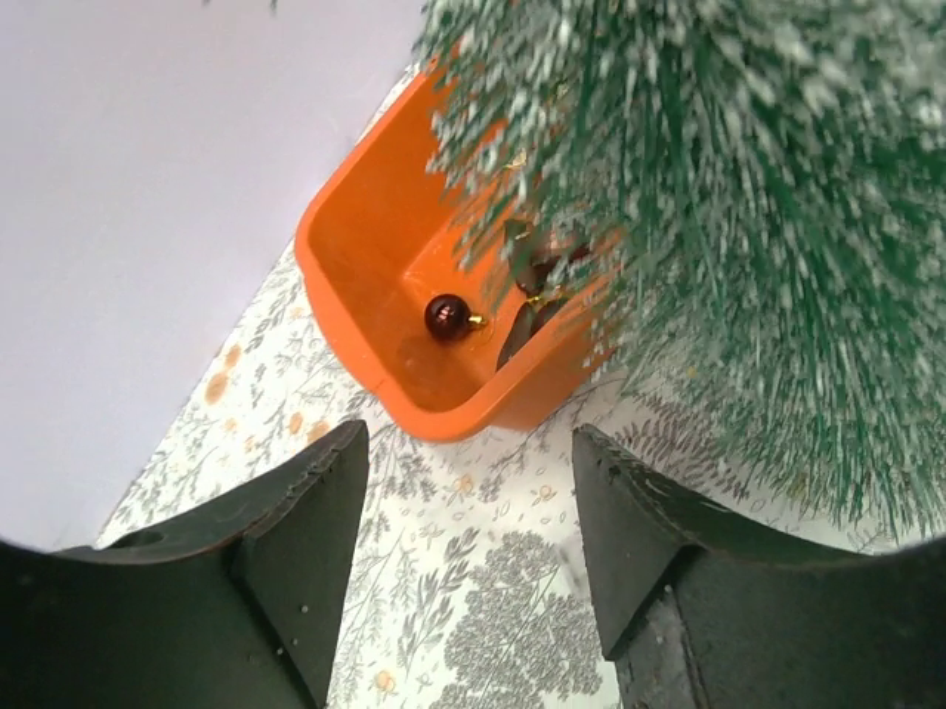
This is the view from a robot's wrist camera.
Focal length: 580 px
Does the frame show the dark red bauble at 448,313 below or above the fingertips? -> The dark red bauble at 448,313 appears above the fingertips in the frame.
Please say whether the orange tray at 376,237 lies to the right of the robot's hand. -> no
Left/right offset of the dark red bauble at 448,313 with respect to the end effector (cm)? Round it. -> That's 2 centimetres to the left.
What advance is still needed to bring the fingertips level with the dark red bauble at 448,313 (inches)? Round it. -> 9 inches more.
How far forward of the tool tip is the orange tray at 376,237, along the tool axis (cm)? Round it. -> The orange tray at 376,237 is 33 centimetres ahead.
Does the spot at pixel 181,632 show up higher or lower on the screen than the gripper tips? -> The spot at pixel 181,632 is lower in the frame.
